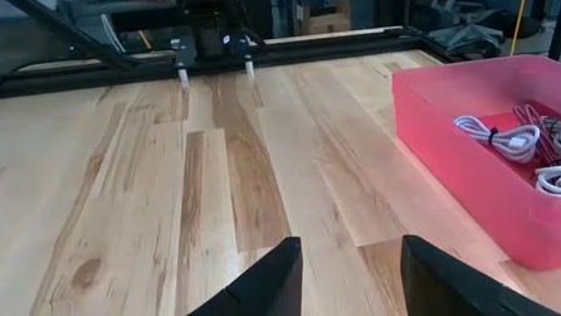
Q: Determine the axial distance between the fingertips and the pink translucent bin located at (555, 232). (in cm)
A: Roughly 13.5 centimeters.
Q: Say whether the pink translucent bin located at (555, 232) is left of the gripper.
A: No.
